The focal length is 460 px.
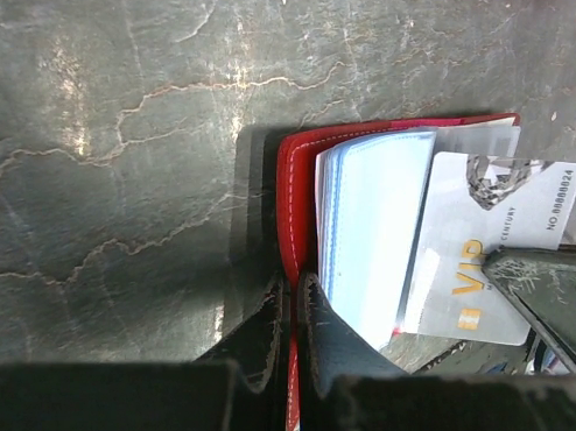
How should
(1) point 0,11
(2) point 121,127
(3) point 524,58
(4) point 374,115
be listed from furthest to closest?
(3) point 524,58 > (4) point 374,115 > (2) point 121,127 > (1) point 0,11

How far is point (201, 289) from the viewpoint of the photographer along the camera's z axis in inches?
5.22

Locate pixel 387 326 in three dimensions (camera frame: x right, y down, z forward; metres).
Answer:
(0.043, 0.048, 0.193)

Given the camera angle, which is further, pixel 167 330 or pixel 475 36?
pixel 475 36

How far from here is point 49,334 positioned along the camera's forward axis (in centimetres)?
10.6

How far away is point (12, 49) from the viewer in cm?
8.3

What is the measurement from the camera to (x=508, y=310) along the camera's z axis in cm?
19.0

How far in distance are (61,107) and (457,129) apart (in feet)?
0.481

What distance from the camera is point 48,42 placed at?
0.284 feet

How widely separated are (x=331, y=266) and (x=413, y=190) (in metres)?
0.049

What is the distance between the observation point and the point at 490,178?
0.557ft

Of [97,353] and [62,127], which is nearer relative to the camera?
[62,127]

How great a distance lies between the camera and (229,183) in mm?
126

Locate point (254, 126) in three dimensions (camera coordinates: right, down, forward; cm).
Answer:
(-0.9, -2.4, 12.6)

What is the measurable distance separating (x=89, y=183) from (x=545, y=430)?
9.6 cm

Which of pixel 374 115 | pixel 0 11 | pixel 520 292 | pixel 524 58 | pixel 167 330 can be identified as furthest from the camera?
pixel 524 58

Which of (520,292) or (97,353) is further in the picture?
(520,292)

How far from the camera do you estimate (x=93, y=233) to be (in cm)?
10.5

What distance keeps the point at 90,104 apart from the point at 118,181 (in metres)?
0.018

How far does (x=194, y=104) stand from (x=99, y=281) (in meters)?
0.048

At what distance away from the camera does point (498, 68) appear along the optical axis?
0.684 ft

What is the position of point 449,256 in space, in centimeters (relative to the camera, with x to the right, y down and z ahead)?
(6.6, 1.7, 18.5)

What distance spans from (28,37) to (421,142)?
125 millimetres
